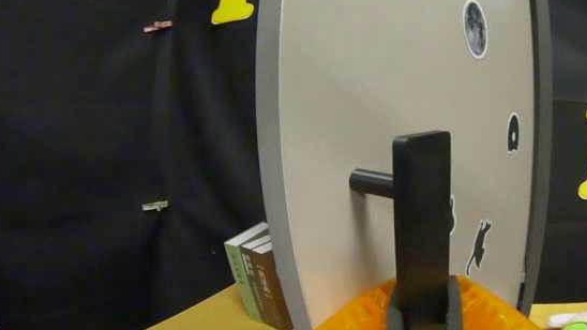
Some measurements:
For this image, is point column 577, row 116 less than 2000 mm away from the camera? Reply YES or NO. YES
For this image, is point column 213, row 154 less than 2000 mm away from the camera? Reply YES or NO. YES
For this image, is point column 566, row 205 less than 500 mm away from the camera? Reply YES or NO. NO
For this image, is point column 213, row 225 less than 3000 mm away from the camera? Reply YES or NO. YES
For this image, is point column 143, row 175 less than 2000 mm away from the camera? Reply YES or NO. YES
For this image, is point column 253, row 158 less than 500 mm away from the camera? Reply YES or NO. NO
